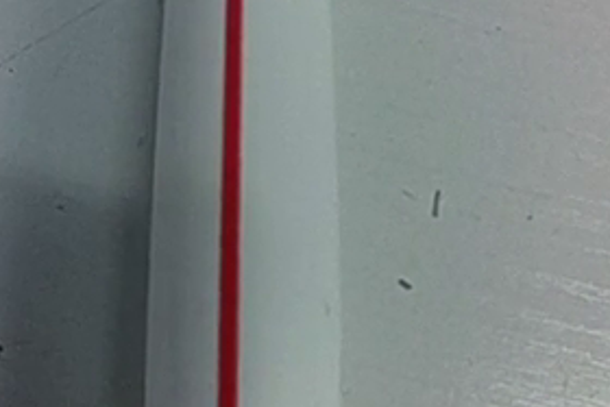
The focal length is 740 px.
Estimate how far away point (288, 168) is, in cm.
10.4
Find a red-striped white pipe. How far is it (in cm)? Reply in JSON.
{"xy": [242, 403], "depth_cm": 8.8}
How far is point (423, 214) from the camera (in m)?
0.109
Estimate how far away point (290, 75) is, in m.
0.110
